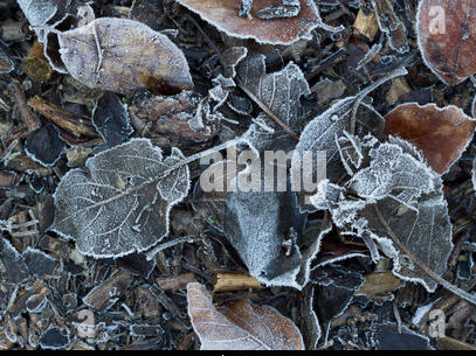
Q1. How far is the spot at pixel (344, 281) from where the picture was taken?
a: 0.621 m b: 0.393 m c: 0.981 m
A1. b: 0.393 m

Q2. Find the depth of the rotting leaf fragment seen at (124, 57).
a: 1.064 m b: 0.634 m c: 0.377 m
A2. c: 0.377 m

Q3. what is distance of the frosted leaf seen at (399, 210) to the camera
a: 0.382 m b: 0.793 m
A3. a: 0.382 m

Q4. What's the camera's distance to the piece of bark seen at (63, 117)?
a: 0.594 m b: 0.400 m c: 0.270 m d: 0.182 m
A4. b: 0.400 m

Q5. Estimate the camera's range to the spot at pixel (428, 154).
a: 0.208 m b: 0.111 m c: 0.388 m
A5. c: 0.388 m

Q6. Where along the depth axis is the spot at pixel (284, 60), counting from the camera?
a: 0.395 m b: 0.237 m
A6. a: 0.395 m

